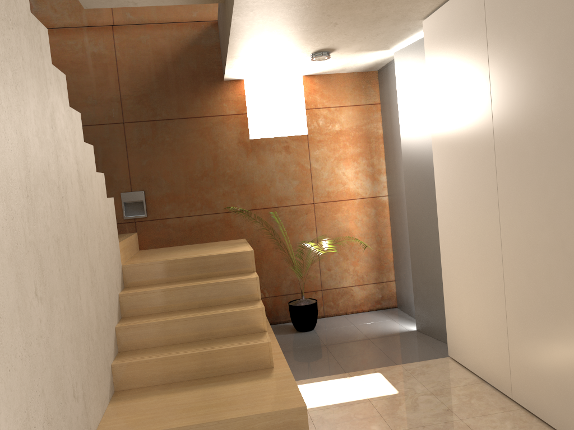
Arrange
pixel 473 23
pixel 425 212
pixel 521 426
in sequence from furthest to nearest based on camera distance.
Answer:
pixel 425 212 > pixel 473 23 > pixel 521 426

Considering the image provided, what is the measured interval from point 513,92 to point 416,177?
1.67m

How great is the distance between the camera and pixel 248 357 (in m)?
3.35

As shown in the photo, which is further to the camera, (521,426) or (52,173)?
(521,426)

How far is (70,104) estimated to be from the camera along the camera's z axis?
4.75 meters

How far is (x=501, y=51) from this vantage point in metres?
2.69

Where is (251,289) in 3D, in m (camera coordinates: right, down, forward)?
(-0.27, 0.58, 3.84)

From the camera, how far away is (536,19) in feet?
7.87

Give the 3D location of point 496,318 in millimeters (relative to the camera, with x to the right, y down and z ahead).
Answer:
(1275, 633, 3028)

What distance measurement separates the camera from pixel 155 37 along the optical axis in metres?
4.84

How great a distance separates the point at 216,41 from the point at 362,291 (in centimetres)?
297

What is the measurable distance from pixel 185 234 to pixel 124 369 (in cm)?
192

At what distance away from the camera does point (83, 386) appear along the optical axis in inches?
101

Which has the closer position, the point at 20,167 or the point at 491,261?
the point at 20,167

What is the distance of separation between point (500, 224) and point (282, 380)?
64.1 inches

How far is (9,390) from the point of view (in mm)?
1703

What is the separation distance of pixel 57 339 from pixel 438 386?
2328mm

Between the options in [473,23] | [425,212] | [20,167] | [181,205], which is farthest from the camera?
[181,205]

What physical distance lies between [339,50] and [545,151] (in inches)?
88.9

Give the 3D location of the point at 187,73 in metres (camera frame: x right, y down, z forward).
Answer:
(-0.98, -1.40, 4.90)

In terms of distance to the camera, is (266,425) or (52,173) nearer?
(52,173)

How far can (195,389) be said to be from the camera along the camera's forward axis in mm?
3131

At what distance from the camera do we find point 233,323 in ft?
11.7
